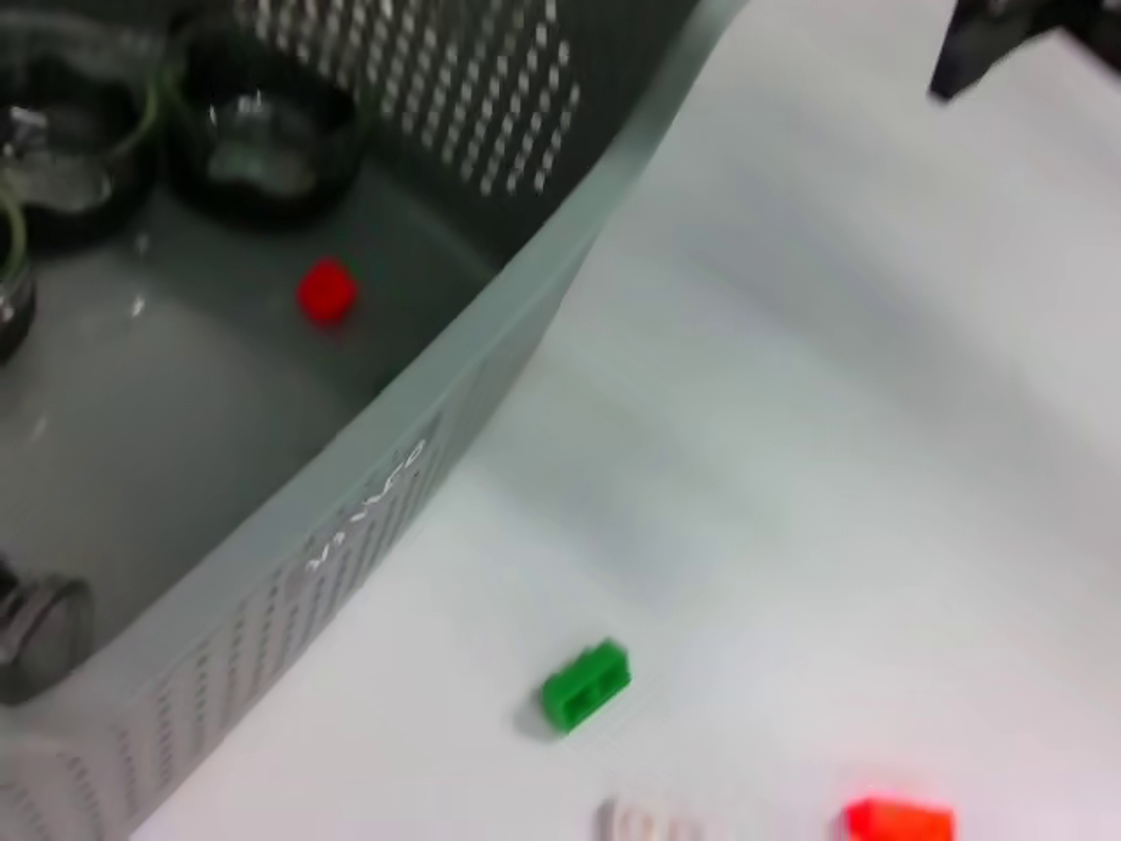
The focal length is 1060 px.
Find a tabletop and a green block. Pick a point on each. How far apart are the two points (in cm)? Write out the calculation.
Tabletop: at (841, 438), depth ≈ 45.2 cm
Green block: at (585, 682), depth ≈ 34.5 cm
Offset across the image ≈ 13.6 cm
Depth offset = 45.2 - 34.5 = 10.7 cm
Distance = sqrt(offset across the image^2 + depth offset^2) = sqrt(13.6^2 + 10.7^2) = 17.3 cm
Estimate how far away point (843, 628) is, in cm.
40.2
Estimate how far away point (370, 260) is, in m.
0.43
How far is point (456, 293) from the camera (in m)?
0.43
